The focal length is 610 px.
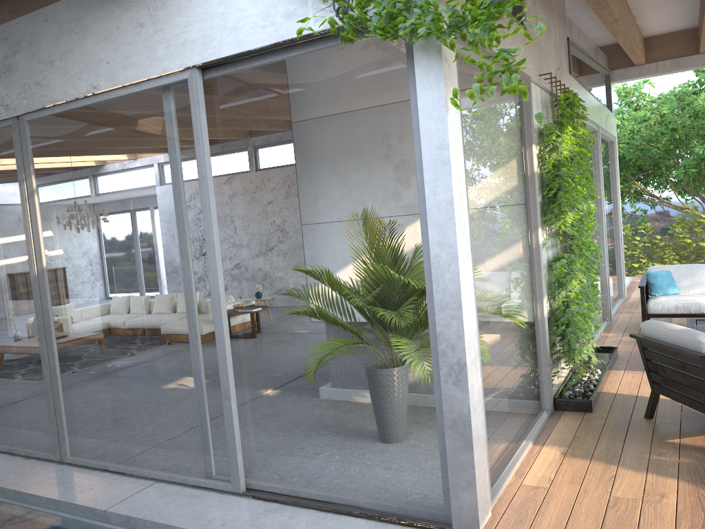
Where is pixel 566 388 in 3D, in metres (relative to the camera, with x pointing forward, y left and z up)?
(4.86, -1.70, -0.98)

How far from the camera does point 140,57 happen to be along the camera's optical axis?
3.98m

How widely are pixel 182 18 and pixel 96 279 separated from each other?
1.93 m

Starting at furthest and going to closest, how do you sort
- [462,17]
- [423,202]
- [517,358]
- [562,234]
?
[562,234] → [517,358] → [423,202] → [462,17]

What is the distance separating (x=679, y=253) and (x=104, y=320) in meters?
11.8

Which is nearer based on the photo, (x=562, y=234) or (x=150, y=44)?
(x=150, y=44)

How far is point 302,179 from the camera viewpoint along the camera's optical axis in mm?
3590

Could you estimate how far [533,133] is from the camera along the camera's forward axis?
4747 mm

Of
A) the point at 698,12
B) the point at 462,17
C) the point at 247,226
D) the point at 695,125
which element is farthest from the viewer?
the point at 695,125

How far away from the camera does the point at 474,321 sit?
3.25m

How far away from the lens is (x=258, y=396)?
392cm

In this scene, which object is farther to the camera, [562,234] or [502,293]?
[562,234]

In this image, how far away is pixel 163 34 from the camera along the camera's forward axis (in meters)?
3.86

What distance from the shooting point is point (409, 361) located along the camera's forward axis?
11.1 ft

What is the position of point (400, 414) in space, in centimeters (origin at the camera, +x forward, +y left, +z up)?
(344, -27, -84)

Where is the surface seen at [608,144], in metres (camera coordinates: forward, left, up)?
(9.42, -3.95, 1.85)

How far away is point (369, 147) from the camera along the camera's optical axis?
132 inches

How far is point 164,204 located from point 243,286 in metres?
0.78

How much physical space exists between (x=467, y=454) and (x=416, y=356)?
57 centimetres

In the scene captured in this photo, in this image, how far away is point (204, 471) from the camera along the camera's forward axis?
411 centimetres

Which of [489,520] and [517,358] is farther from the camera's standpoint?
[517,358]

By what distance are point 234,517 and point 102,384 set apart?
156 cm

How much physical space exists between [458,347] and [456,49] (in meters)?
1.57
